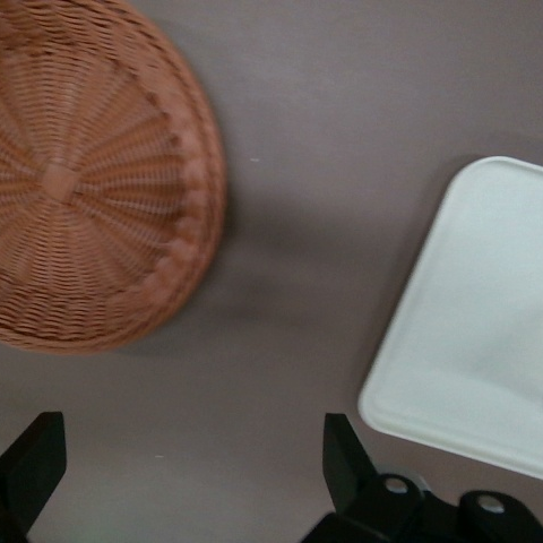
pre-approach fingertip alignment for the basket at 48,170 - Left: 6 inches, then up: 4 inches
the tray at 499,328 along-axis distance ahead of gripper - 8 inches
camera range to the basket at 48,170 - 15 inches
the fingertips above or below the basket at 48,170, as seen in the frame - Below
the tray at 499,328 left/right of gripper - Right
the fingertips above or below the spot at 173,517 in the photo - Above
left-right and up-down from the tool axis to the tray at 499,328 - Right: 10 inches, then down: 1 inch
